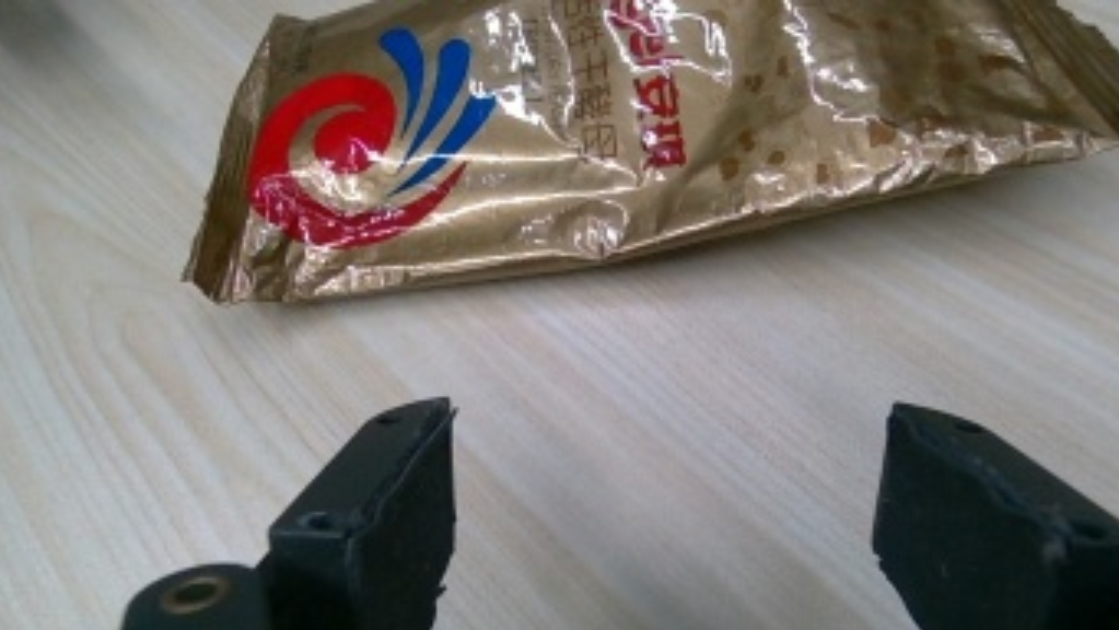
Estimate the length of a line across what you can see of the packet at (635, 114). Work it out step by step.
Physical size ≈ 19.4 cm
Edges: (218, 167), (1116, 55)
Size in the image = √((1116 − 218)² + (167 − 55)²) = 905 px
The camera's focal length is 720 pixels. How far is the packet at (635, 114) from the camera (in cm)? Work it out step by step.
Depth = focal length × physical size / size in the image = 720 × 19.4 / 905 = 15.4 cm
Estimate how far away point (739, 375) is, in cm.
14.7
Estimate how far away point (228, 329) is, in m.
0.168
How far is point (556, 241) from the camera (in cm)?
15.6
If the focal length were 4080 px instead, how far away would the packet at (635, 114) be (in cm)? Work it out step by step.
Depth = focal length × physical size / size in the image = 4080 × 19.4 / 905 = 87.5 cm
